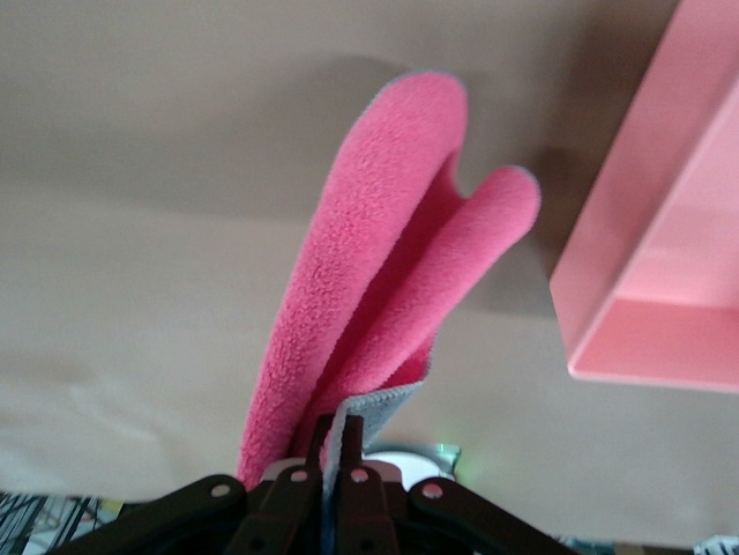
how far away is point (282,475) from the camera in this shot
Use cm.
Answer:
11.7cm.
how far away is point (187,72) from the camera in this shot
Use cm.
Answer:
31.7cm.
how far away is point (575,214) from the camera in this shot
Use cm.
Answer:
38.4cm.
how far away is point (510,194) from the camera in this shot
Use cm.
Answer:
17.6cm.
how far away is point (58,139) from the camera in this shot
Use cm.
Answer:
35.1cm.
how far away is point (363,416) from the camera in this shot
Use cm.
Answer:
16.2cm.
